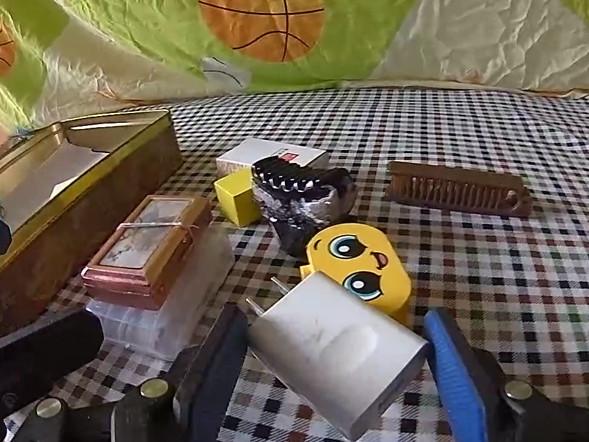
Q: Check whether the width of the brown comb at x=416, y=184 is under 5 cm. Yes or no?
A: Yes.
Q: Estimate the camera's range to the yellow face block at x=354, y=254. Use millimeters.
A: Close to 165 mm.
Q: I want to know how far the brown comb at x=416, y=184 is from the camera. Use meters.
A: Looks like 0.239 m.
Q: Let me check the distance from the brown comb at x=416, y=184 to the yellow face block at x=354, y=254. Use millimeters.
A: They're about 93 mm apart.
